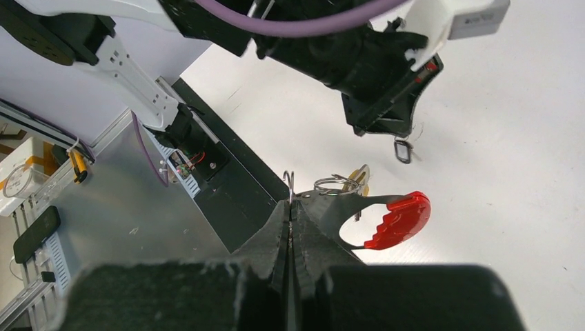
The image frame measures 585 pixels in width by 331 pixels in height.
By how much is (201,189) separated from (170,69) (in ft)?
1.323

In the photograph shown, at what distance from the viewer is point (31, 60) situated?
0.650 m

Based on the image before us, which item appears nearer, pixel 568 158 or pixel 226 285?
pixel 226 285

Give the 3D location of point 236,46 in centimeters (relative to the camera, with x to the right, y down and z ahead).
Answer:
(-4.5, -9.6, 23.3)

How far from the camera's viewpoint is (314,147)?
23.13 inches

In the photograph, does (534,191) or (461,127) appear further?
(461,127)

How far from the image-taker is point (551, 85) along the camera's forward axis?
48.1cm

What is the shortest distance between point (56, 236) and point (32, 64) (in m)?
0.416

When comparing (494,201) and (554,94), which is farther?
(554,94)

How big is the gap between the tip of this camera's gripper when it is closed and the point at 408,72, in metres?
0.171

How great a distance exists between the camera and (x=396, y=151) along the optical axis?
524 mm

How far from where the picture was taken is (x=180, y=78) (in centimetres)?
82.8

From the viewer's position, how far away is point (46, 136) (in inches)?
29.46

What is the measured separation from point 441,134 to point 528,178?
0.460ft

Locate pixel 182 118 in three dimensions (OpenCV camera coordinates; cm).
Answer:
(-22.4, -9.9, 60.2)

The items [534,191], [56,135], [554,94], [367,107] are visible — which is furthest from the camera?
[56,135]

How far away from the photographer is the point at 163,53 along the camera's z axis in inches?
31.47

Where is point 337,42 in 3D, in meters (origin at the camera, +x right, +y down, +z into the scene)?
(0.035, -0.098, 0.233)

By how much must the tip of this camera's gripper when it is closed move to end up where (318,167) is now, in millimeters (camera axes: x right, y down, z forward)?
(49, -19, 418)

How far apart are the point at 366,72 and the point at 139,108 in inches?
16.54

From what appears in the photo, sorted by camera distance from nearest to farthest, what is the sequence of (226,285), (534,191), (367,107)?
(226,285) → (367,107) → (534,191)

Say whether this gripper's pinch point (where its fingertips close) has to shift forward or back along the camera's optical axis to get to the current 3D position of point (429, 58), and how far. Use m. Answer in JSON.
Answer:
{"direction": "forward", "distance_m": 0.089}

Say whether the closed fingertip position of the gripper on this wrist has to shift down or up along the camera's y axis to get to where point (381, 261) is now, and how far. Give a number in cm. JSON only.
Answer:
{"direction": "down", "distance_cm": 12.8}

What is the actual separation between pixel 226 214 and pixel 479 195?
0.445m

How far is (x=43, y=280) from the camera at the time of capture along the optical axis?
0.678 m

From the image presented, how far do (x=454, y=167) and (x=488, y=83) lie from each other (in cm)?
17.0

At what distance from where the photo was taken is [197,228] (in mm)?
608
